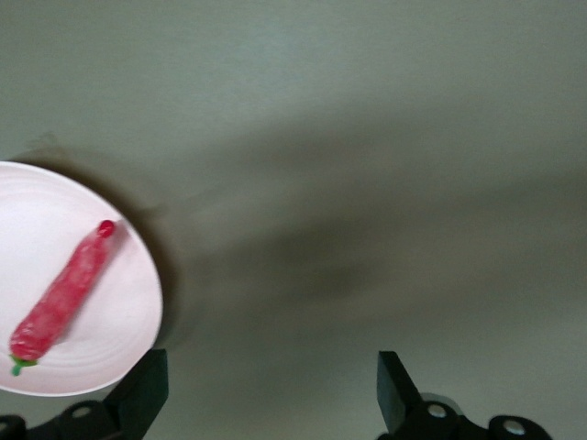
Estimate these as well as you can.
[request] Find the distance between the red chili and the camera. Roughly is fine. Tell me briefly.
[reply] 27 centimetres, roughly.
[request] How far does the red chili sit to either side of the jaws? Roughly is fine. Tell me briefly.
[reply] 17 centimetres left, more or less.
